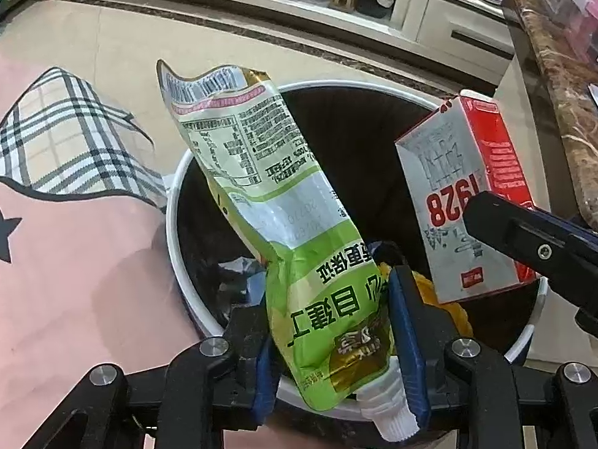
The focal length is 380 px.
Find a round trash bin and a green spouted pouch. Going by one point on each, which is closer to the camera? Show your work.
Round trash bin: at (351, 125), depth ≈ 26.5 cm
Green spouted pouch: at (331, 330), depth ≈ 10.1 cm
Depths: 10.1 < 26.5
Answer: green spouted pouch
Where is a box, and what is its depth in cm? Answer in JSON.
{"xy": [457, 153], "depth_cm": 15.6}
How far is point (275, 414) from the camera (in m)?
0.140
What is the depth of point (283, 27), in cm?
122.3
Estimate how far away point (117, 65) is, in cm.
102.1
